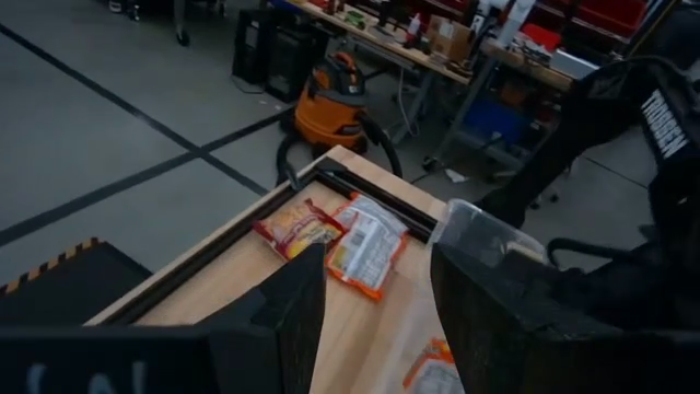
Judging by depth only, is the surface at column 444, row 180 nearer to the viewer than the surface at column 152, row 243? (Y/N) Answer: N.
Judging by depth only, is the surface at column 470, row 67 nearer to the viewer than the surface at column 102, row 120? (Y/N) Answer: N.
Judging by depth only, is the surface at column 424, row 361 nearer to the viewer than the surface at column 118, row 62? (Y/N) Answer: Y.
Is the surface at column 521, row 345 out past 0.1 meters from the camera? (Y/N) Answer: N.
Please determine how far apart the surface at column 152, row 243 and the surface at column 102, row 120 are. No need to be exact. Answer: Best guess: 1.0 meters.
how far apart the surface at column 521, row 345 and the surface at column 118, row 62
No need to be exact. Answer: Close to 3.3 meters.
